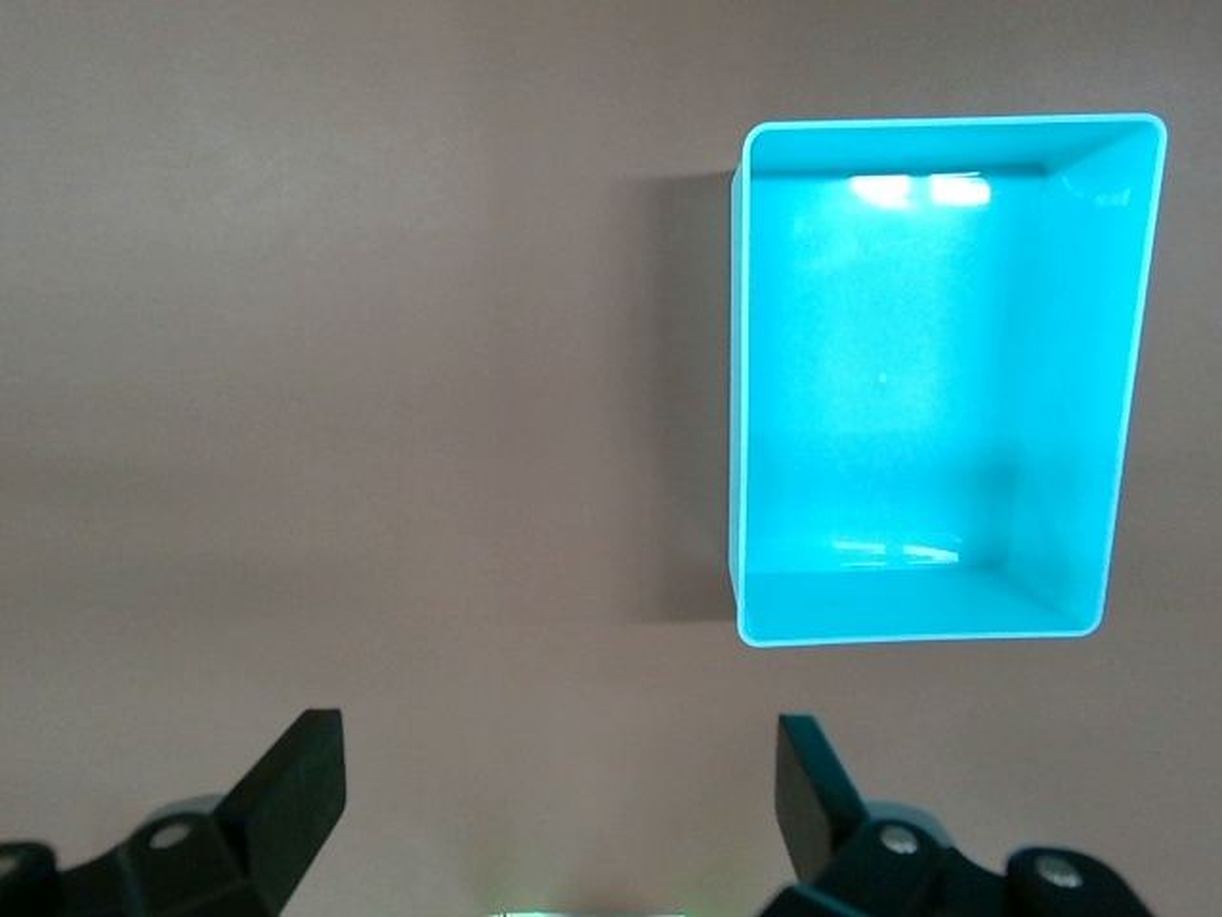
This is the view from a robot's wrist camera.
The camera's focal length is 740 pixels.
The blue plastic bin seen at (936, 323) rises 10 centimetres from the table.
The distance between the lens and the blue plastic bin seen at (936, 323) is 54 centimetres.
